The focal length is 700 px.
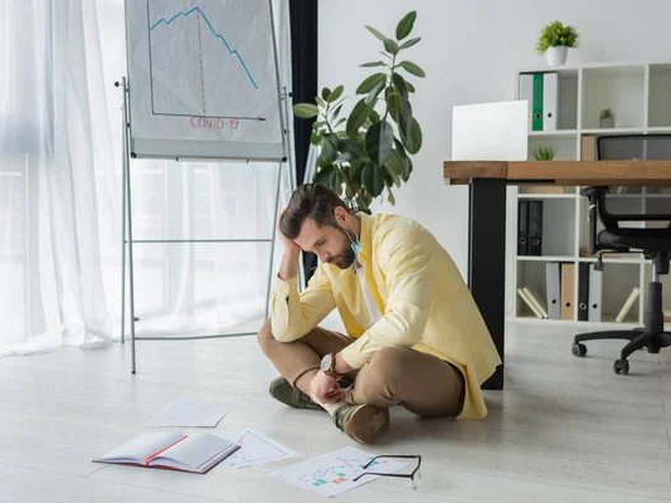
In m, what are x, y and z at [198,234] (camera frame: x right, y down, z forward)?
(-0.72, -0.09, 3.67)

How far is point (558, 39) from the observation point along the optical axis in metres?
3.76

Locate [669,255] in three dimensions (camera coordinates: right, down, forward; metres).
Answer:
(1.38, 0.02, 2.86)

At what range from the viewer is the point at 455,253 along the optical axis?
13.8 feet

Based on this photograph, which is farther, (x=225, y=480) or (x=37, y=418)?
(x=37, y=418)

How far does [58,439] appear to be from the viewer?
73.6 inches

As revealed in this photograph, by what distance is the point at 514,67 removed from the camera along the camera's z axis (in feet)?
13.3

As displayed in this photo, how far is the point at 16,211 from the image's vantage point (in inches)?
113

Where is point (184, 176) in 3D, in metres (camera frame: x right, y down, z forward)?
(-0.76, -0.38, 3.56)

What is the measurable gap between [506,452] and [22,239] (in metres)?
2.12

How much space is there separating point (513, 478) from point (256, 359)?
1.48 metres

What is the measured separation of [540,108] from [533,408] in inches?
84.4

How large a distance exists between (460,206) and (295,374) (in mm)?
2400

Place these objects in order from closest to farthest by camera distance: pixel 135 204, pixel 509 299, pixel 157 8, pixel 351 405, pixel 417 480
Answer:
pixel 417 480 → pixel 351 405 → pixel 157 8 → pixel 135 204 → pixel 509 299

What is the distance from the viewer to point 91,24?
308cm

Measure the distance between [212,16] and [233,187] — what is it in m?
1.17

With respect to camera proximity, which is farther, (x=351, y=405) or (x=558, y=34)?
(x=558, y=34)

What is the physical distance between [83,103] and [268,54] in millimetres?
837

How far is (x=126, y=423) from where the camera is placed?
2009 mm

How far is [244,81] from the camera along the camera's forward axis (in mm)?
2882

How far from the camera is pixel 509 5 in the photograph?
4.04 m

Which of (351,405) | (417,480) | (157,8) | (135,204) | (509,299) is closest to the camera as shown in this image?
(417,480)

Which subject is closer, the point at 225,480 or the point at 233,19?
the point at 225,480
